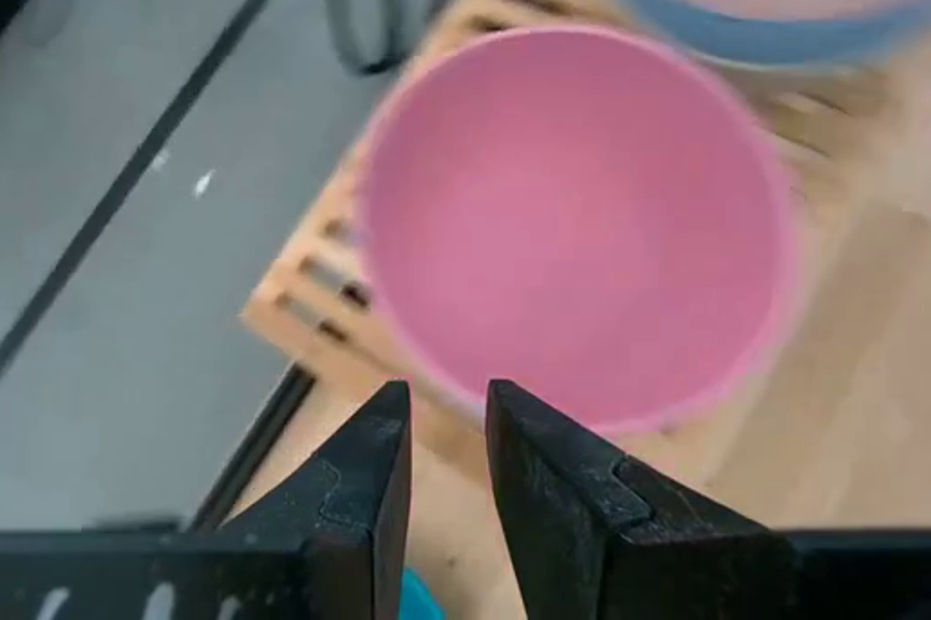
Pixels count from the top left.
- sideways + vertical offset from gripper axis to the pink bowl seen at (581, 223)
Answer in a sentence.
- The horizontal and vertical correction to target the pink bowl is 61 millimetres right and 4 millimetres up.
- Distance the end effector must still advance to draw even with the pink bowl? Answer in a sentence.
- Counting only the direction the gripper points, the pink bowl is ahead of the jaw tips by 137 millimetres.
